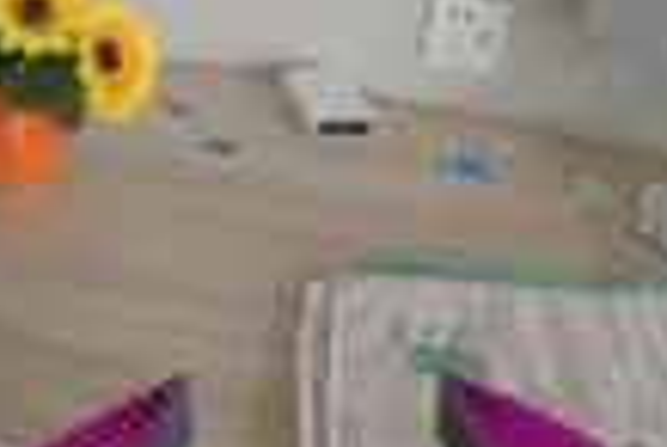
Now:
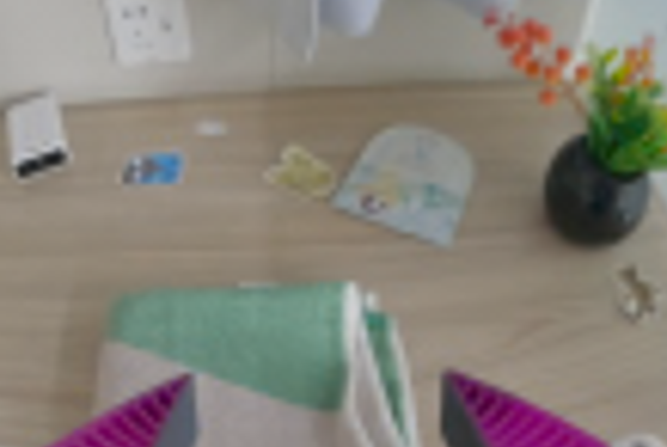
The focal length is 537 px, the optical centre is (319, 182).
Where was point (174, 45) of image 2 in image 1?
[482, 59]
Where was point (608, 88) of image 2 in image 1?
out of view
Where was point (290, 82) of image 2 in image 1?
[561, 127]
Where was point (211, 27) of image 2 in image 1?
[518, 53]
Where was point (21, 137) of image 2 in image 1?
[318, 98]
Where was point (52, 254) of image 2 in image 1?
[379, 218]
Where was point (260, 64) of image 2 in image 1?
[544, 102]
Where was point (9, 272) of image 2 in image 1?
[327, 226]
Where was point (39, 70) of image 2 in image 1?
[329, 42]
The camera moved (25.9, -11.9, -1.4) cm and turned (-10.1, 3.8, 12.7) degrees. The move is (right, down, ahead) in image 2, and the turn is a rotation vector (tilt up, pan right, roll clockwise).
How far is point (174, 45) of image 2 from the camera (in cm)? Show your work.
Same point in image 1: (482, 59)
Lens distortion: too large to triangulate
Depth by eye: about 56.4 cm
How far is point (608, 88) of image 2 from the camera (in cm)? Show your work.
Same point in image 1: out of view, so can't triangulate
Depth by eye: about 40.1 cm
